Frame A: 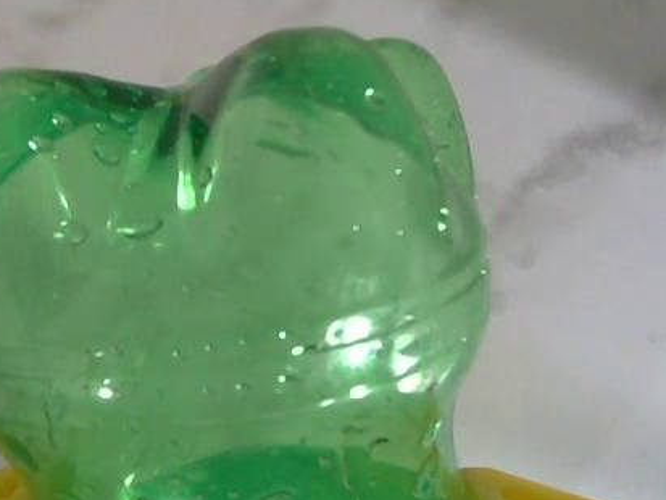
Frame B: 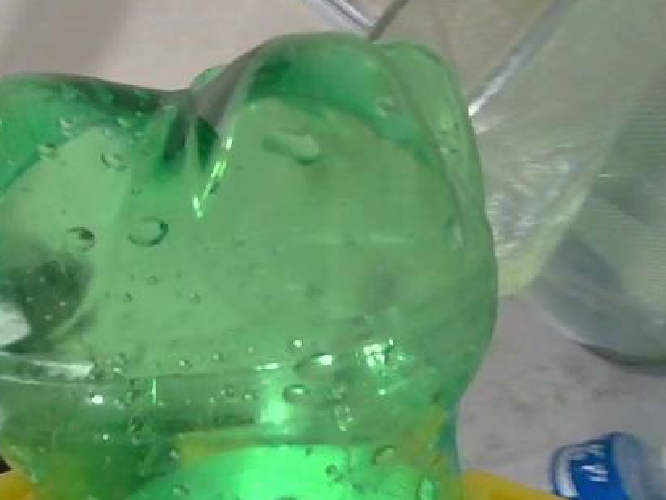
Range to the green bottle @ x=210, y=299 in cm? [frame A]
~6.7 cm
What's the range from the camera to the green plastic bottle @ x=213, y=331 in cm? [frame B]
~6.5 cm
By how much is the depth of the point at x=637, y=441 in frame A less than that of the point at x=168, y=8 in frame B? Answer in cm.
59.8 cm
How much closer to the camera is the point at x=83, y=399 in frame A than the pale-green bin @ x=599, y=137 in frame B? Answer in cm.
27.5 cm
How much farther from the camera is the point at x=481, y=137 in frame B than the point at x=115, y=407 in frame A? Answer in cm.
25.4 cm
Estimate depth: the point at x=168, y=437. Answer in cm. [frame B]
~6.3 cm
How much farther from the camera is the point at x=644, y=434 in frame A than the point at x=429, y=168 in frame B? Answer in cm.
9.9 cm
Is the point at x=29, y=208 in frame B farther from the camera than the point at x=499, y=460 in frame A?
no
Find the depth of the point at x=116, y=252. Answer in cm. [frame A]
~6.7 cm
